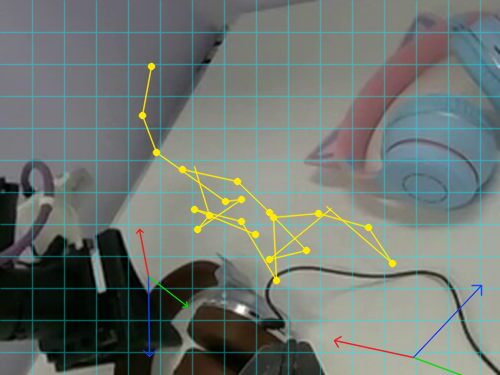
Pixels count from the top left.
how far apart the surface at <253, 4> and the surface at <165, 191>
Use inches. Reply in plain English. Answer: I get 10.4 inches.
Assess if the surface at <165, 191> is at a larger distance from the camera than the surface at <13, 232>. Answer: yes
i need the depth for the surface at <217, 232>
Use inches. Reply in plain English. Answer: Approximately 28.0 inches.
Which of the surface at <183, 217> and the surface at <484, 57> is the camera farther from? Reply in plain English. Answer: The surface at <183, 217> sits farther back.
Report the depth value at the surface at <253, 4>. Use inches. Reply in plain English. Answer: Looks like 36.3 inches.
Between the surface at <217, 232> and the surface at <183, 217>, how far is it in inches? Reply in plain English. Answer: Roughly 2.5 inches.
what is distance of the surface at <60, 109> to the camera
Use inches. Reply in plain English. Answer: The depth is 34.9 inches.
